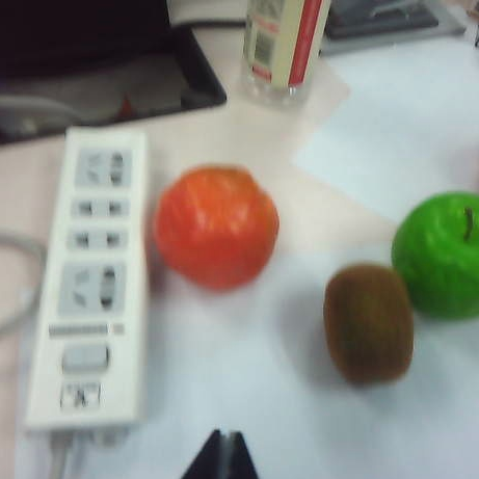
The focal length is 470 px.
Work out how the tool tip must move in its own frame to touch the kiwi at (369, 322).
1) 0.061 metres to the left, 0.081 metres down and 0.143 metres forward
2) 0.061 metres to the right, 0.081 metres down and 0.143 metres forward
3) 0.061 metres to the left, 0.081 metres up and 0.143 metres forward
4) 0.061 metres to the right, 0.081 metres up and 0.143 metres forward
2
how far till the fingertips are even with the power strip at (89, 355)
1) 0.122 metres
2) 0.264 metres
1
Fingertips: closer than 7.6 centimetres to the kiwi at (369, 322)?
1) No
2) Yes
1
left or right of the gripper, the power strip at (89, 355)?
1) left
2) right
1
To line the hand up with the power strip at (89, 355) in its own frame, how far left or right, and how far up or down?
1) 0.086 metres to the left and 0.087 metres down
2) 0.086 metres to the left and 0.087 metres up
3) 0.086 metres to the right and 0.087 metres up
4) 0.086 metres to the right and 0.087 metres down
1
